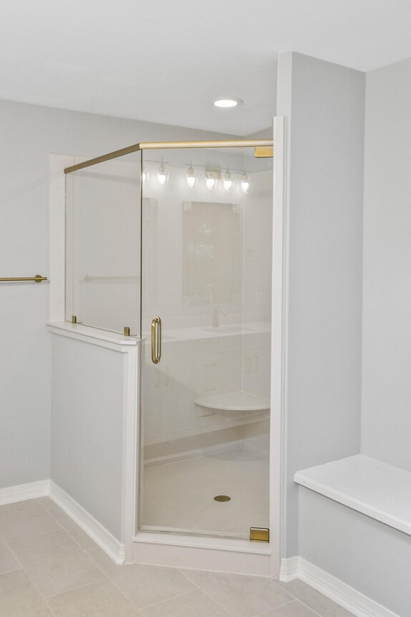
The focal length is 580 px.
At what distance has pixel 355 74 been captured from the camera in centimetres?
262

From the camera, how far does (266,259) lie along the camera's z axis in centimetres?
249

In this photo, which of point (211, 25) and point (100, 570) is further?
point (100, 570)

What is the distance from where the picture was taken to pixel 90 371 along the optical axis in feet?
9.75

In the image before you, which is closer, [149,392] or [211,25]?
[211,25]

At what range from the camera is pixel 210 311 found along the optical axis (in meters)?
2.55

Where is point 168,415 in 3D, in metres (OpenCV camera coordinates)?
(-0.17, 0.48, 2.63)

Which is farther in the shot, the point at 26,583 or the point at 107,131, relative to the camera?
the point at 107,131

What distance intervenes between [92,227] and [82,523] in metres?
1.56

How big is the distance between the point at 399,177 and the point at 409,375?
0.86 meters

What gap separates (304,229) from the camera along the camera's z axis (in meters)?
2.48

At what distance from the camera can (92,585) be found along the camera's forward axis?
2.47 metres

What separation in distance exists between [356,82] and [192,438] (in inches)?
69.3

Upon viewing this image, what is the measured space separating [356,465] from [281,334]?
712 mm

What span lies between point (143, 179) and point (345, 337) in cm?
115

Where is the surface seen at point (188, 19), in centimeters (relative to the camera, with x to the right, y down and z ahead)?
(-6, -104, 211)

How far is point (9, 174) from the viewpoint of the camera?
321 cm

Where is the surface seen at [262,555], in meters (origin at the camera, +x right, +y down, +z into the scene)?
(0.25, 1.07, 2.52)

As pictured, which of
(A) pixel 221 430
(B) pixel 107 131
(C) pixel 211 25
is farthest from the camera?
(B) pixel 107 131

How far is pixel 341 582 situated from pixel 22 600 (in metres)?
1.29

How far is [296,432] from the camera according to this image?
8.25 ft

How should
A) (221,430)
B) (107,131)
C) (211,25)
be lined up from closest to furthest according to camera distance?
(211,25) < (221,430) < (107,131)

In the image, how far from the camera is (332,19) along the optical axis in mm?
2086
